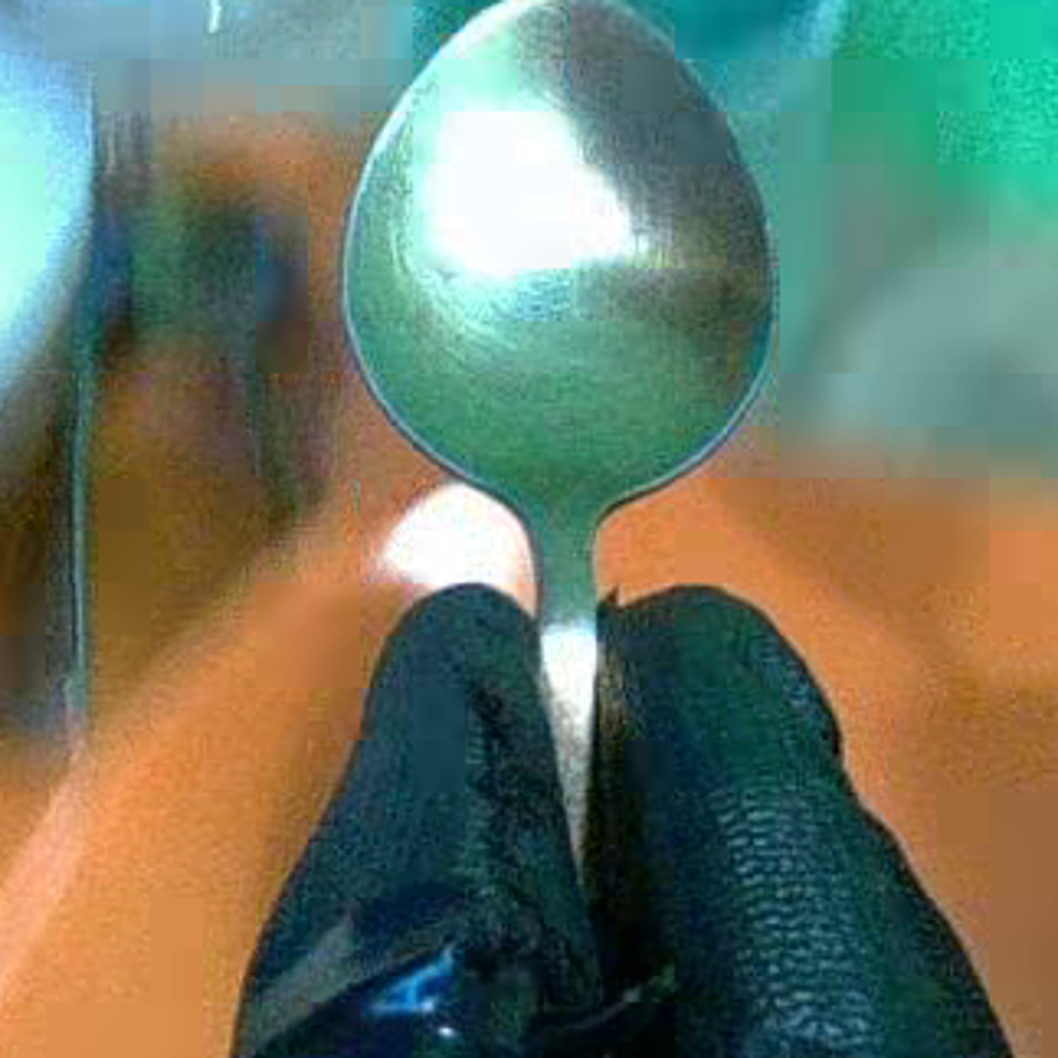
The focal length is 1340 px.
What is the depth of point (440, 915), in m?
0.062
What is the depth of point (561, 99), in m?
0.129
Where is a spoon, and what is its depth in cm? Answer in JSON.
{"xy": [555, 253], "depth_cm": 12.6}
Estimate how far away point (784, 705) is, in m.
0.080
